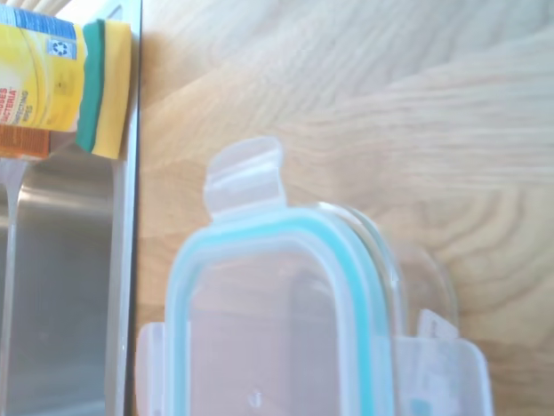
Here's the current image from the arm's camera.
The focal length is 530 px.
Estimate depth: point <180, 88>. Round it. Maybe 38 centimetres.
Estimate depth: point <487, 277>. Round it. Maybe 19 centimetres.
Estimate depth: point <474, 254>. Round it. Maybe 19 centimetres.
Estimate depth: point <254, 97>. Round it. Maybe 31 centimetres.
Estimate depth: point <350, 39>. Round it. Maybe 25 centimetres.
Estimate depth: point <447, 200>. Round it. Maybe 20 centimetres.
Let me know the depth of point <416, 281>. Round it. That's 21 centimetres.
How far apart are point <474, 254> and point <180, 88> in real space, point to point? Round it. They're about 25 centimetres apart.
